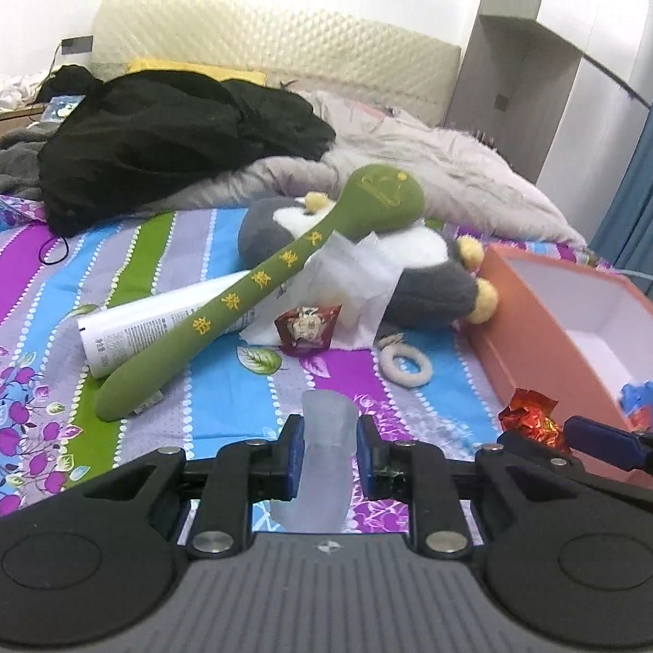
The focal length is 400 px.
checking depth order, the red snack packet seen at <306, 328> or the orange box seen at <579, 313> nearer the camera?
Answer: the red snack packet
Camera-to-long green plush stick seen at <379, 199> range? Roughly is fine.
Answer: 44 cm
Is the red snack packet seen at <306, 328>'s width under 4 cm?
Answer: no
